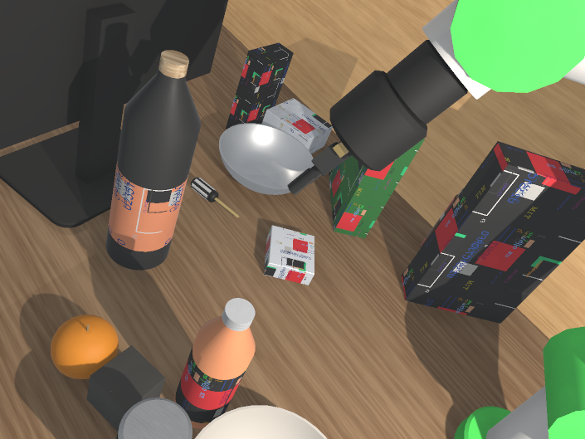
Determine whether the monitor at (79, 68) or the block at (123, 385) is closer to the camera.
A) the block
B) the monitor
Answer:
A)
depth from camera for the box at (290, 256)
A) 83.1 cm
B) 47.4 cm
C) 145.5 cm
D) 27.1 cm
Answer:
A)
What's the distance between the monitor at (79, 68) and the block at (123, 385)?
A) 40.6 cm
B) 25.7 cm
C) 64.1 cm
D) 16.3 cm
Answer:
A)
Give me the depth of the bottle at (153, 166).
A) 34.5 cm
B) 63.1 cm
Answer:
B)
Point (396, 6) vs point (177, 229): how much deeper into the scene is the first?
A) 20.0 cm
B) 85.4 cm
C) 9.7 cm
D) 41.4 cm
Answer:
A)
